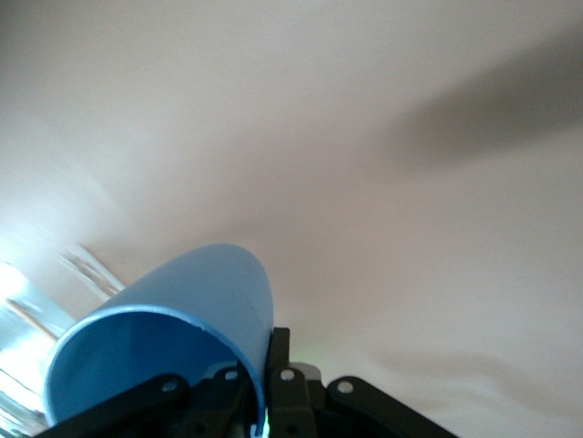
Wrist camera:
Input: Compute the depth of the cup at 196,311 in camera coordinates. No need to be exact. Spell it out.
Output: eleven centimetres
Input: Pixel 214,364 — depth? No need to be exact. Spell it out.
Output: eighteen centimetres
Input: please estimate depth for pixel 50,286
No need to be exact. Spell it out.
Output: one hundred twelve centimetres
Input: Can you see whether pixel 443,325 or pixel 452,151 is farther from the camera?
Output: pixel 443,325
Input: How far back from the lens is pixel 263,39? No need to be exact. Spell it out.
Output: thirty-seven centimetres
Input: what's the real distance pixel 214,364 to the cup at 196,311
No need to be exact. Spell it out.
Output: nine centimetres
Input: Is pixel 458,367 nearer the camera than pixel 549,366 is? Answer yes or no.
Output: no
